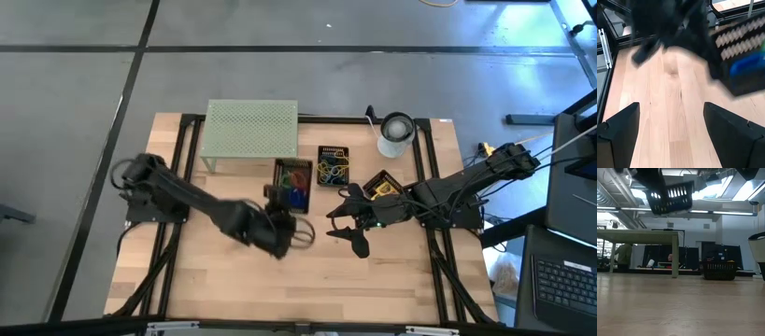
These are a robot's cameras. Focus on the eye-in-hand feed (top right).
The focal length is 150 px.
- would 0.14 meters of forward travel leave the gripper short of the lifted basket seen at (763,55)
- No
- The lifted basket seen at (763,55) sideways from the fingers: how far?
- Right by 12.5 centimeters
